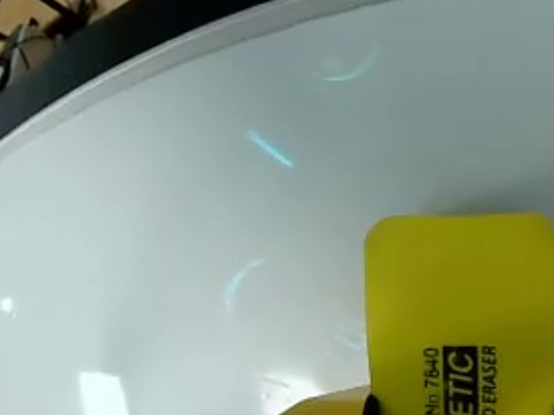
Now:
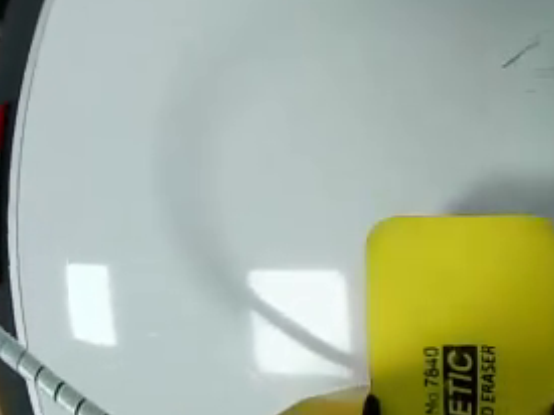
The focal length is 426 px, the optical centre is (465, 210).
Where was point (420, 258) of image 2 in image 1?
moved
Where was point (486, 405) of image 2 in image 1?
moved
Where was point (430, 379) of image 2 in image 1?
moved
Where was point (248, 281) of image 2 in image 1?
out of view
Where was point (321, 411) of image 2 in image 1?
on the gripper
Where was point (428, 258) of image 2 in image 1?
moved
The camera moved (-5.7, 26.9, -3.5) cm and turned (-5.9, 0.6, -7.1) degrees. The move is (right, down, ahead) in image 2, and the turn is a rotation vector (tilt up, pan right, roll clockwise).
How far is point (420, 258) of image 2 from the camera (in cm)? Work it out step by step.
Same point in image 1: it moved, so can't triangulate
Estimated depth: about 9.7 cm
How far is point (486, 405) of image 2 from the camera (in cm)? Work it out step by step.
Same point in image 1: it moved, so can't triangulate
Estimated depth: about 9.1 cm
